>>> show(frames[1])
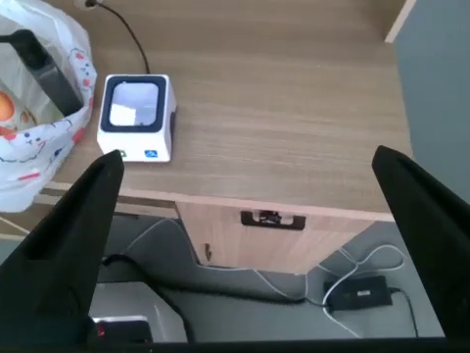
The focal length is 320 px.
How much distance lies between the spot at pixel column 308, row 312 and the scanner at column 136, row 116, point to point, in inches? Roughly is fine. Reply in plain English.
The straight-line distance between the spot at pixel column 308, row 312 and the scanner at column 136, row 116 is 36 inches.

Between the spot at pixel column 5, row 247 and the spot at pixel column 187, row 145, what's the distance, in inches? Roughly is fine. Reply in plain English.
From the spot at pixel column 5, row 247 to the spot at pixel column 187, row 145 it is 41 inches.

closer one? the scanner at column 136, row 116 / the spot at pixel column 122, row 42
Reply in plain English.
Weighing the scanner at column 136, row 116 against the spot at pixel column 122, row 42 for camera distance, the nearer is the scanner at column 136, row 116.

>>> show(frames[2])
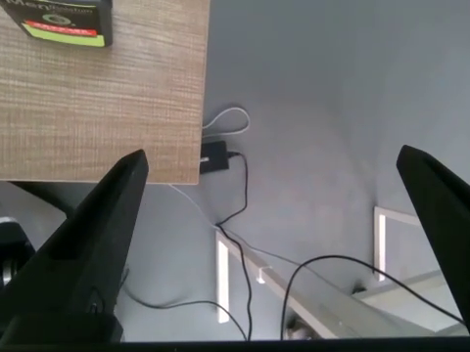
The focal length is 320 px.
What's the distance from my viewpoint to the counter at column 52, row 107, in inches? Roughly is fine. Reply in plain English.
The counter at column 52, row 107 is at a depth of 11 inches.

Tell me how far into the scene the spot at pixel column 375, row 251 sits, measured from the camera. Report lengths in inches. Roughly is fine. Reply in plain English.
The camera's distance to the spot at pixel column 375, row 251 comes out to 55 inches.

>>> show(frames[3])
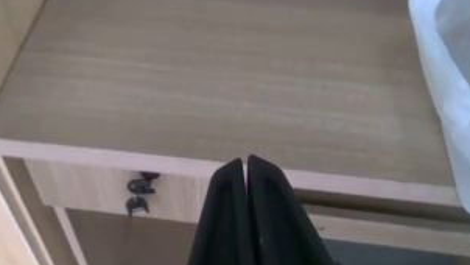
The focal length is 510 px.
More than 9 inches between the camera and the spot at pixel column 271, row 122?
Yep.

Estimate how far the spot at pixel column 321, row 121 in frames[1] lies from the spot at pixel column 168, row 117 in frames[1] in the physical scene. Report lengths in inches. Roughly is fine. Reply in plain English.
In the real scene, the spot at pixel column 168, row 117 in frames[1] and the spot at pixel column 321, row 121 in frames[1] are separated by 10 inches, point to point.

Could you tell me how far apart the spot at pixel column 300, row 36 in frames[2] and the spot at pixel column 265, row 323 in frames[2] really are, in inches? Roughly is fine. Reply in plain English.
The 3D distance between the spot at pixel column 300, row 36 in frames[2] and the spot at pixel column 265, row 323 in frames[2] comes to 43 inches.

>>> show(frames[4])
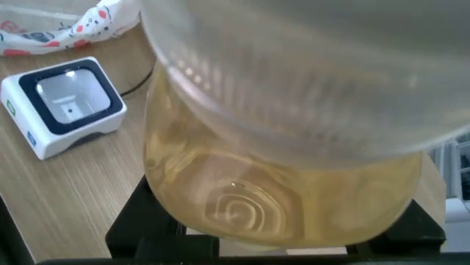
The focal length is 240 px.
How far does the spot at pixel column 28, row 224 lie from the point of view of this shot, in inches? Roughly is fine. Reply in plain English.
The depth at the spot at pixel column 28, row 224 is 11 inches.

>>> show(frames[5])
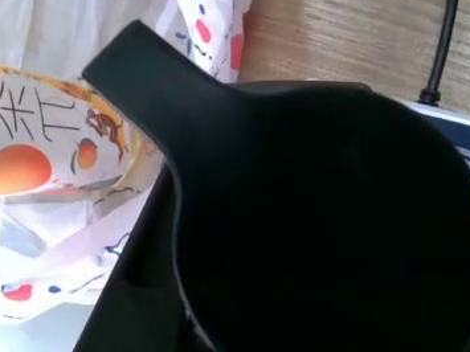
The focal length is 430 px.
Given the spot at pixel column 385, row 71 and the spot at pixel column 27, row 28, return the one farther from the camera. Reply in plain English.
In this photo, of the spot at pixel column 385, row 71 and the spot at pixel column 27, row 28, the more distant one is the spot at pixel column 27, row 28.

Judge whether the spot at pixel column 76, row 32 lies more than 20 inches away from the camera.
Nope.

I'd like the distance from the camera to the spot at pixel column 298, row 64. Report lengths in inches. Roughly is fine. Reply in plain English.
From where the picture was taken, the spot at pixel column 298, row 64 is about 10 inches away.

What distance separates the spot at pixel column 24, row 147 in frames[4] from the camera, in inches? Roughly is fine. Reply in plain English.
The camera's distance to the spot at pixel column 24, row 147 in frames[4] comes out to 12 inches.

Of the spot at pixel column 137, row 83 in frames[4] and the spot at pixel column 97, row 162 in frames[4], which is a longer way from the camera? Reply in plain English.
Seen from the camera, of the spot at pixel column 137, row 83 in frames[4] and the spot at pixel column 97, row 162 in frames[4] the further one is the spot at pixel column 137, row 83 in frames[4].

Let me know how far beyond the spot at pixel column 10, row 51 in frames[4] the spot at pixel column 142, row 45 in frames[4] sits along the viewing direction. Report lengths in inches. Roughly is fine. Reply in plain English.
The camera's distance to the spot at pixel column 142, row 45 in frames[4] is greater than its distance to the spot at pixel column 10, row 51 in frames[4] by 7 inches.

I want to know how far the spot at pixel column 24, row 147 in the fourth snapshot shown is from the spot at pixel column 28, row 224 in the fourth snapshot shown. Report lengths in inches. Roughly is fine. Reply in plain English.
Measured in 3D, the distance from the spot at pixel column 24, row 147 in the fourth snapshot shown to the spot at pixel column 28, row 224 in the fourth snapshot shown is 4 inches.

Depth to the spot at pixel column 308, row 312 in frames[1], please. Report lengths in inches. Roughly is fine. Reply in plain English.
In camera coordinates, the spot at pixel column 308, row 312 in frames[1] has a depth of 43 inches.

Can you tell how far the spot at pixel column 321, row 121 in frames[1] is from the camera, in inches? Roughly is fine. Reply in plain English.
Along the camera's viewing axis, the spot at pixel column 321, row 121 in frames[1] is 21 inches out.

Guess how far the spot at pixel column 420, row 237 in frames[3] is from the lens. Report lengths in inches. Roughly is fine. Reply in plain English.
The picture puts the spot at pixel column 420, row 237 in frames[3] at a depth of 25 inches.

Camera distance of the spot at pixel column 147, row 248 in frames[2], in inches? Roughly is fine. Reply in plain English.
From the lens, the spot at pixel column 147, row 248 in frames[2] is about 41 inches away.

